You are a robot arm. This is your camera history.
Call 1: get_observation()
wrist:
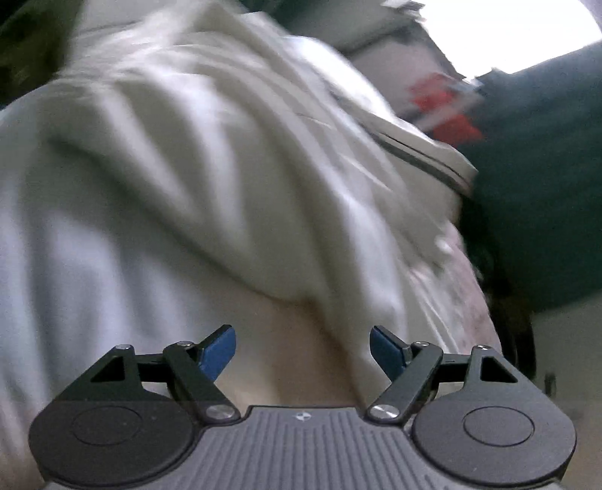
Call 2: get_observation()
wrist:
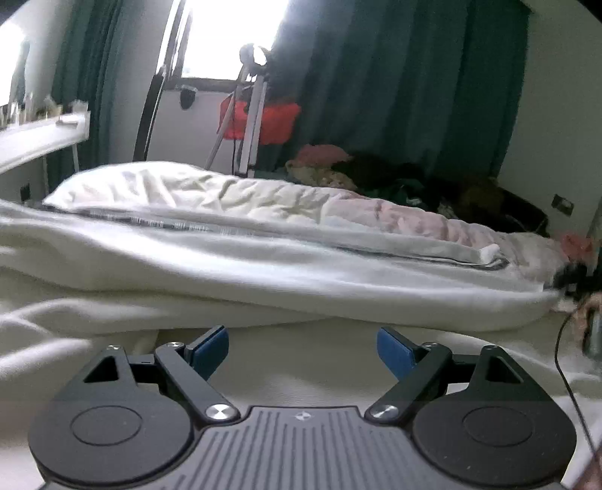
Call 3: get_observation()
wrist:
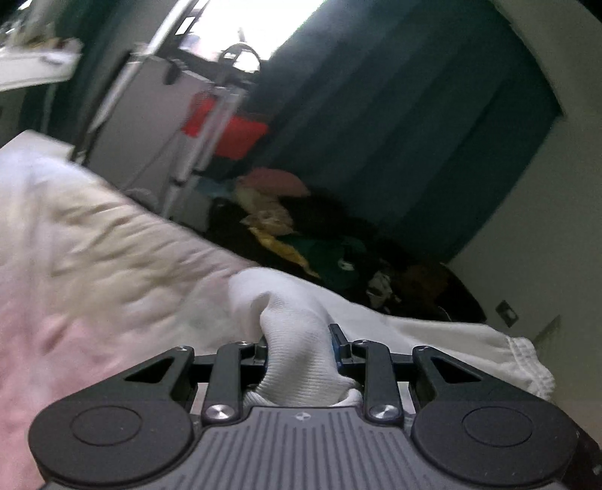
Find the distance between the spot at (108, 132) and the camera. It's 1.192 m away.
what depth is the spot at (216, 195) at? About 1.180 m.
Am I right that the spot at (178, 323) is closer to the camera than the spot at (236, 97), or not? yes
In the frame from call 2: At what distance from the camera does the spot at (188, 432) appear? Somewhere near 0.049 m.
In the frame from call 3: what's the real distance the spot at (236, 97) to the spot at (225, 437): That's roughly 1.106 m.
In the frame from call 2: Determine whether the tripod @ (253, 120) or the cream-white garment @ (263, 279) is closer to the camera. The cream-white garment, it seems.
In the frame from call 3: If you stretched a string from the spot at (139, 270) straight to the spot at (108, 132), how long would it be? Estimated: 1.383 m.
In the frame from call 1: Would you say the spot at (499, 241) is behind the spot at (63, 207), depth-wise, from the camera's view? yes
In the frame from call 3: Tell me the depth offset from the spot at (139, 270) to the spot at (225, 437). Something like -0.342 m.
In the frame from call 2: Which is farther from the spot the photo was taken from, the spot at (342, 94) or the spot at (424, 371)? The spot at (342, 94) lies farther out.
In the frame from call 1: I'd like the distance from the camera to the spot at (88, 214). 0.128 m or so.
